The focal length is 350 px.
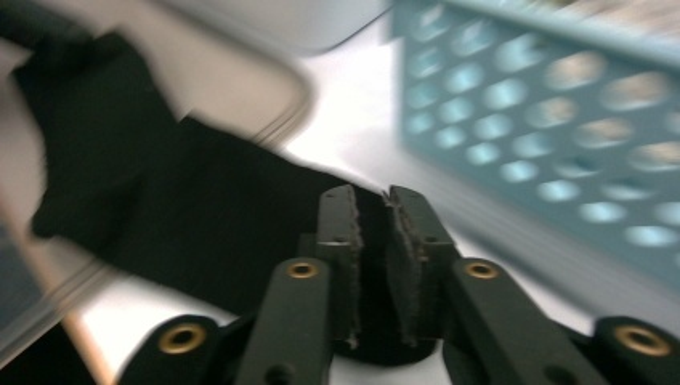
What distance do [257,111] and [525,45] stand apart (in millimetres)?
139

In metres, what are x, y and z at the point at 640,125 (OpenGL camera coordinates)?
(0.080, 0.018, -0.092)

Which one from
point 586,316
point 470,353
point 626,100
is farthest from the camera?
point 586,316

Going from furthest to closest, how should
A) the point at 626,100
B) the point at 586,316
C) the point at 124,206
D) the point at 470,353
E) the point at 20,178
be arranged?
1. the point at 20,178
2. the point at 124,206
3. the point at 586,316
4. the point at 626,100
5. the point at 470,353

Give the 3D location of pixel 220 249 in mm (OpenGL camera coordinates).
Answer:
(-47, -22, -137)

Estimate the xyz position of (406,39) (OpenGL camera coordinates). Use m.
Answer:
(0.024, 0.055, -0.125)

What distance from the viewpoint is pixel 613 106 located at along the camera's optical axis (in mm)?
94

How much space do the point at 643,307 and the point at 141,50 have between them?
297 millimetres

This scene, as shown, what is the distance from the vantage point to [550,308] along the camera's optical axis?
125mm

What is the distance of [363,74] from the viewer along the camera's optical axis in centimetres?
20.8

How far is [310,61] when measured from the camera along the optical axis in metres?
0.220

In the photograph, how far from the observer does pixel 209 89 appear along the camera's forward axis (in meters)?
0.211

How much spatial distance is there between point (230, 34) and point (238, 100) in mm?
71

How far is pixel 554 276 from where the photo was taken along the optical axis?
0.430 feet

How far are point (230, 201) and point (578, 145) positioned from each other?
0.444 feet

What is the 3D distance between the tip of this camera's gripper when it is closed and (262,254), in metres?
0.046

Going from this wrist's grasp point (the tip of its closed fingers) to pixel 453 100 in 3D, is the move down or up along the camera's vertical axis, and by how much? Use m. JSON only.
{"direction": "up", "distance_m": 0.041}

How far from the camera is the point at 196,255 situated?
136 millimetres

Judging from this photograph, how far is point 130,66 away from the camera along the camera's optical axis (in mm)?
217

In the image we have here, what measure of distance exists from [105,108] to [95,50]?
0.150 feet

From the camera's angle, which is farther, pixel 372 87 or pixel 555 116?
pixel 372 87

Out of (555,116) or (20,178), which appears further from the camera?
(20,178)

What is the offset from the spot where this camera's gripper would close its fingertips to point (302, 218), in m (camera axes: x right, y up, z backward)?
(-0.024, -0.004, -0.032)

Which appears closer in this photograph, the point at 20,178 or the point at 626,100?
the point at 626,100

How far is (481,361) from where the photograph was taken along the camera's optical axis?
57mm

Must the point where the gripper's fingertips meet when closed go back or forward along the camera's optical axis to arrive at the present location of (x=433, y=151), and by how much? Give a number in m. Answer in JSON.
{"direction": "forward", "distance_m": 0.046}
